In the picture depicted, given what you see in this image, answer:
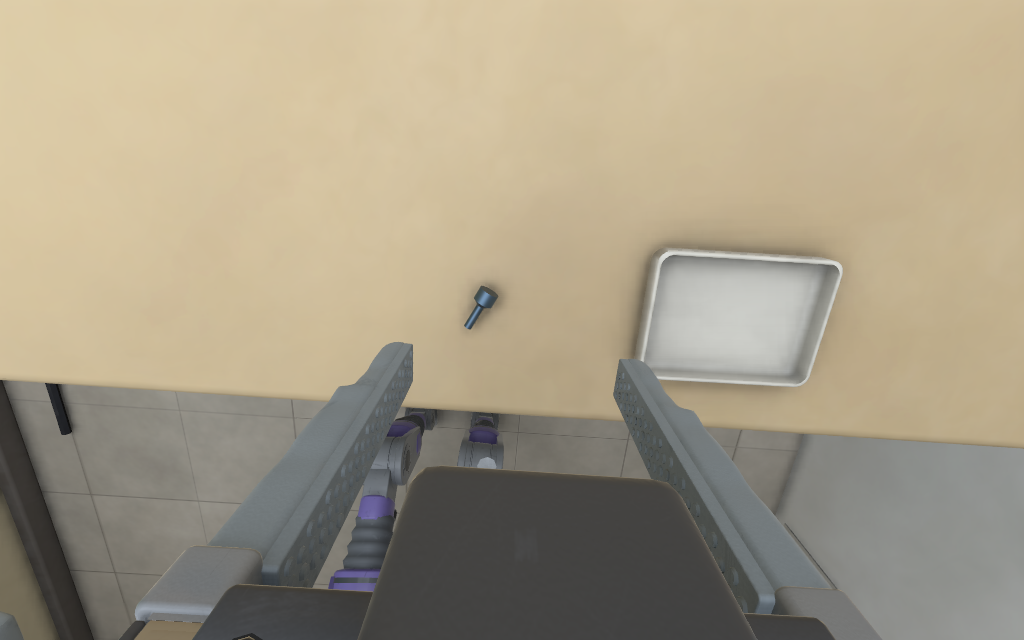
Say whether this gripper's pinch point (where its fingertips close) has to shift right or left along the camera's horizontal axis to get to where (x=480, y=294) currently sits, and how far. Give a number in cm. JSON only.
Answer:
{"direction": "left", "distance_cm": 2.2}

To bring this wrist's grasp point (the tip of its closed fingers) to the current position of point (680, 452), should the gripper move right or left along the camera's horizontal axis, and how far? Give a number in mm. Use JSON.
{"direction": "right", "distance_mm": 43}

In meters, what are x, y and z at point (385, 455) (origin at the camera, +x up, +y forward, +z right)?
(-0.271, 0.836, -0.253)

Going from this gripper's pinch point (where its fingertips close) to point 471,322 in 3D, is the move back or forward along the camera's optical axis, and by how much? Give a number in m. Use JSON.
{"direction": "forward", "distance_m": 0.119}

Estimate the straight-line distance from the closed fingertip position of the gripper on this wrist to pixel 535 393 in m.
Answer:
0.15

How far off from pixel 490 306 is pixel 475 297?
12 millimetres

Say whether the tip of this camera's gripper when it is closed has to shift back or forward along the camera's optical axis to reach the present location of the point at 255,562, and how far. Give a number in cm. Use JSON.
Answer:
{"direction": "back", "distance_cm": 10.0}

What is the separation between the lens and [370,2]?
235 millimetres

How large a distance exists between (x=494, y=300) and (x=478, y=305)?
0.01 m

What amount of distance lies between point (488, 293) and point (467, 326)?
0.095ft

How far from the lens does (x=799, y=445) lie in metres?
1.33

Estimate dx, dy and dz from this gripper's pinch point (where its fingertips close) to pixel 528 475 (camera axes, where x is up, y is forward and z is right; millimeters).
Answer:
(2, -120, 1)

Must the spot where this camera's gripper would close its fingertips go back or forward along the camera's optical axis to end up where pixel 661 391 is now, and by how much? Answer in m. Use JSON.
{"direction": "back", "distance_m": 0.027}

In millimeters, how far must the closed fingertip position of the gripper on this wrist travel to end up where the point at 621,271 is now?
148

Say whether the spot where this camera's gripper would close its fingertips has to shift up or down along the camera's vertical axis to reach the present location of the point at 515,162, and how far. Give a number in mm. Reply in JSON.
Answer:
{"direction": "up", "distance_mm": 119}

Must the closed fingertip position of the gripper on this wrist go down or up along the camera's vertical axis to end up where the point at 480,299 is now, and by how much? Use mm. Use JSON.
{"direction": "up", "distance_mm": 34}

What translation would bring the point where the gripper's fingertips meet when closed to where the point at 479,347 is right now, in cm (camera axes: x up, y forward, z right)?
(0.0, 13.5, -2.5)

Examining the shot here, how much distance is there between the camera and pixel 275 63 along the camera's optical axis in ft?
0.80

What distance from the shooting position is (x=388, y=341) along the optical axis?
30.1 centimetres

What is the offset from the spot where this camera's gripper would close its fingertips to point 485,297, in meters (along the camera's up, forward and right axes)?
(0.035, 0.109, -0.019)
